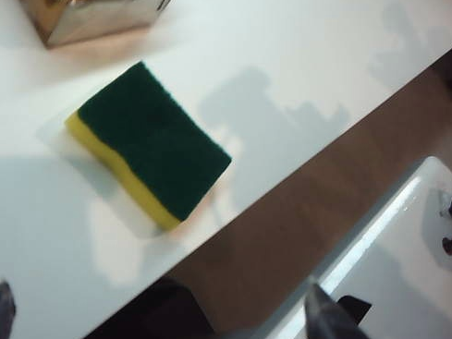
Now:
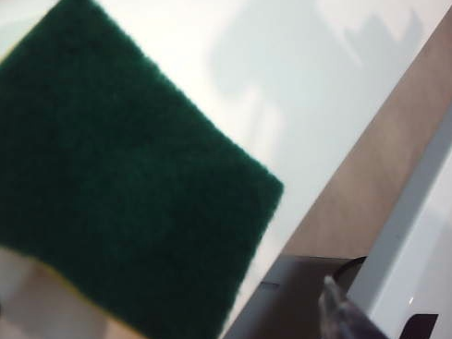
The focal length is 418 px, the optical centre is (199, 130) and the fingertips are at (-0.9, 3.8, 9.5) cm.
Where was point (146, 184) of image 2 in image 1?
[163, 142]
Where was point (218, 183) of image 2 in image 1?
[196, 147]
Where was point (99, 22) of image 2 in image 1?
[147, 74]
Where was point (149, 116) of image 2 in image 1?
[166, 114]
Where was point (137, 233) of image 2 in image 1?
[156, 157]
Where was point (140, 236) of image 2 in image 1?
[158, 159]
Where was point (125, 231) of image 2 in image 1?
[151, 154]
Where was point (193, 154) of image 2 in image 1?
[185, 135]
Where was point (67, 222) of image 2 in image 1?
[129, 142]
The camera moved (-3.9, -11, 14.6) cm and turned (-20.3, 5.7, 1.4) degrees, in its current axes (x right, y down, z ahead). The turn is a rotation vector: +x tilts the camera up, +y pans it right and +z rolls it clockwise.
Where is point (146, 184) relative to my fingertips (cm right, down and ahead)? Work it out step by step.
Same point in image 1: (163, 142)
Lens distortion: small
Corrected for the turn = (163, 142) rotated by (20.3, -5.7, -1.4) degrees = (115, -11)
Parallax in y = -11 - 184 = -195 px
Pixels from centre = -11 - 130 = -141 px
Depth = (focal length * move down - pixels from centre * move ahead) / parallax = (418 * (-11) - (-141) * 14.6) / (-195) = (-4598 - (-2058.6)) / (-195) = -2539.4 / (-195) = 13.0 cm
Right of the camera = (x - centre x) * depth / focal length = (146 - 199) * 13.0 / 418 = -1.6 cm
Down from the camera = (y - centre y) * depth / focal length = (184 - 130) * 13.0 / 418 = 1.7 cm
From the fingertips = (right, down, depth) - fingertips = (-1.6, 1.7, 13.0) - (-0.9, 3.8, 9.5) = (-0.7, -2.1, 3.5) cm
Would closing now pinch that exact spot? no
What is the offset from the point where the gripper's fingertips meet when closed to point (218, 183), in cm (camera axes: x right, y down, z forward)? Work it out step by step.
Same point in image 1: (196, 147)
Lens distortion: small
Corrected for the turn = (196, 147) rotated by (20.3, -5.7, -1.4) degrees = (151, -5)
Parallax in y = -5 - 183 = -188 px
Pixels from centre = -5 - 130 = -135 px
Depth = (focal length * move down - pixels from centre * move ahead) / parallax = (418 * (-11) - (-135) * 14.6) / (-188) = (-4598 - (-1971)) / (-188) = -2627 / (-188) = 14.0 cm
Right of the camera = (x - centre x) * depth / focal length = (218 - 199) * 14.0 / 418 = 0.6 cm
Down from the camera = (y - centre y) * depth / focal length = (183 - 130) * 14.0 / 418 = 1.8 cm
From the fingertips = (right, down, depth) - fingertips = (0.6, 1.8, 14.0) - (-0.9, 3.8, 9.5) = (1.5, -2.0, 4.5) cm
Would closing now pinch that exact spot? no
